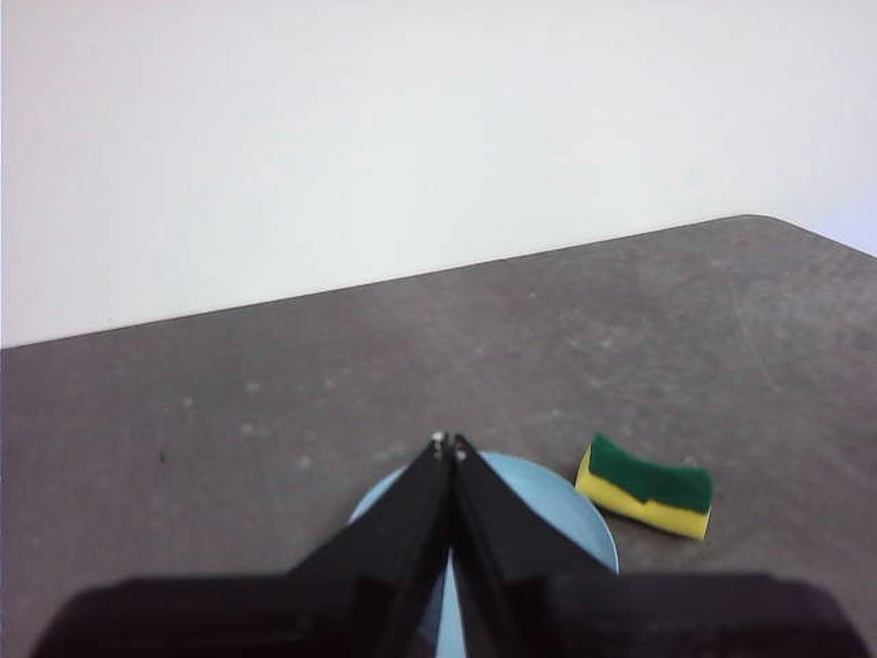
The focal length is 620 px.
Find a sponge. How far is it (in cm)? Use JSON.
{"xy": [672, 499], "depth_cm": 48.2}
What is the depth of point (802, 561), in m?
0.479
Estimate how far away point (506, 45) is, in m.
0.800
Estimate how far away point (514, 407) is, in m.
0.646
